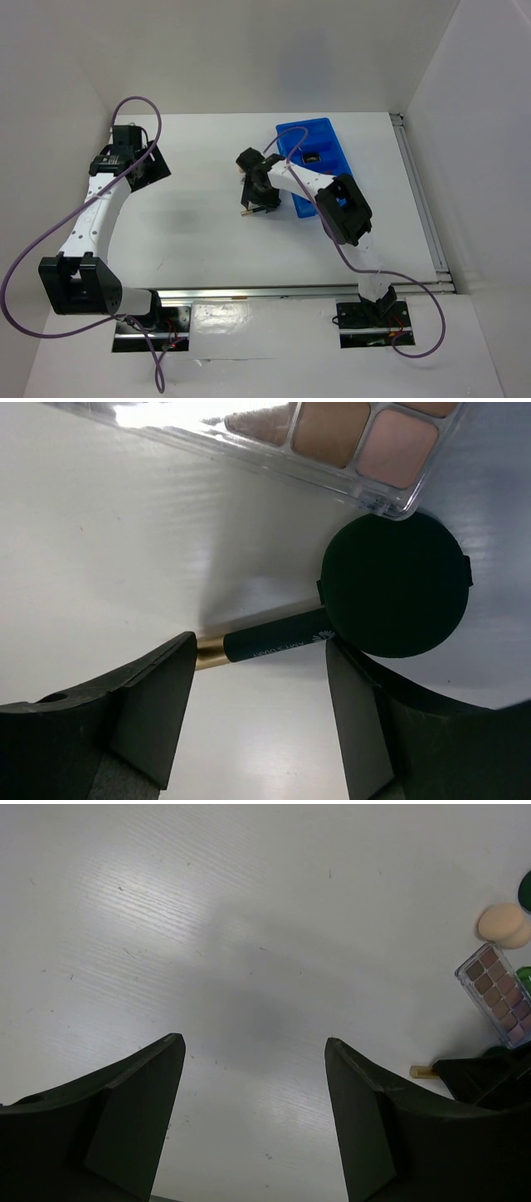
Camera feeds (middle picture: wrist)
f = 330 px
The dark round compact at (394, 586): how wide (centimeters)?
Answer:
Maybe 5.4 centimetres.
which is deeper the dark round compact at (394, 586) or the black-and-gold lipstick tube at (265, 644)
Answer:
I'd go with the black-and-gold lipstick tube.
